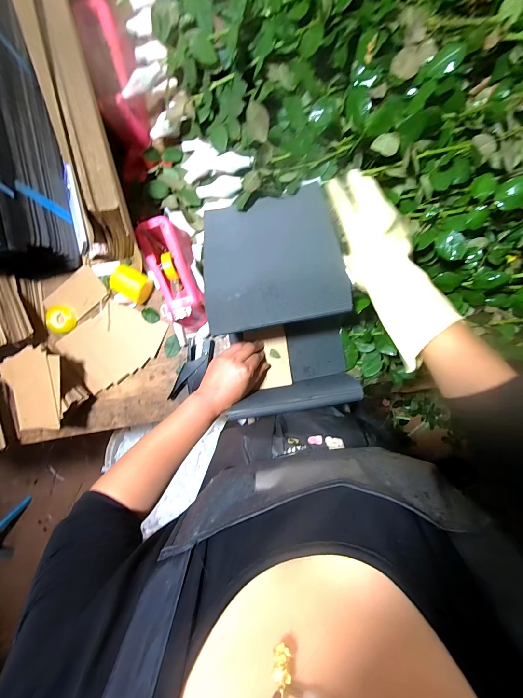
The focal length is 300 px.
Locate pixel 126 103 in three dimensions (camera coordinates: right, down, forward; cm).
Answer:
(-24.4, -44.3, 53.6)

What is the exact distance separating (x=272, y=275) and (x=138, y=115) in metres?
0.44

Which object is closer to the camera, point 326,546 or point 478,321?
point 326,546

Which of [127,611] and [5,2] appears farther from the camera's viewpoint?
[5,2]

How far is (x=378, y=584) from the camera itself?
0.608 ft

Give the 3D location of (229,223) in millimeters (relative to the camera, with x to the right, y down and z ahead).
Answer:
(-53, -212, 502)

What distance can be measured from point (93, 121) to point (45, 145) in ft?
0.79

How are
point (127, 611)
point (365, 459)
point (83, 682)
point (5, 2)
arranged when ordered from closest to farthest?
point (83, 682) < point (127, 611) < point (365, 459) < point (5, 2)

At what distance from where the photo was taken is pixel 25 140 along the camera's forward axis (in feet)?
1.75

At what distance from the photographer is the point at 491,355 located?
0.34 meters

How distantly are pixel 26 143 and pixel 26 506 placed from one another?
1933mm

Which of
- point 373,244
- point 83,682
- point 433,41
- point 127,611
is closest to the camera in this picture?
point 83,682

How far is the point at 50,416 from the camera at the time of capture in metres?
0.56

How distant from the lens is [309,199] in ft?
1.64

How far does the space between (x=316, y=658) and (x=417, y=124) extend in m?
0.63

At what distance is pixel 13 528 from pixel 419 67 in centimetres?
254.3

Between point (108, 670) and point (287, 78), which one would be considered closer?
point (108, 670)

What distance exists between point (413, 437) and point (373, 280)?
3.971ft

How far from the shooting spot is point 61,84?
17.33 inches

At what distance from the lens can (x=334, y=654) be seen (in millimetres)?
162

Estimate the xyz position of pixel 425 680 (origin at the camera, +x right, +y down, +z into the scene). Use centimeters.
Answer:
(8.2, 16.6, 14.8)

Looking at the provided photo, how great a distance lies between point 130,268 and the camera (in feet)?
1.97

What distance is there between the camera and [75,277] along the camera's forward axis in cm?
62.1
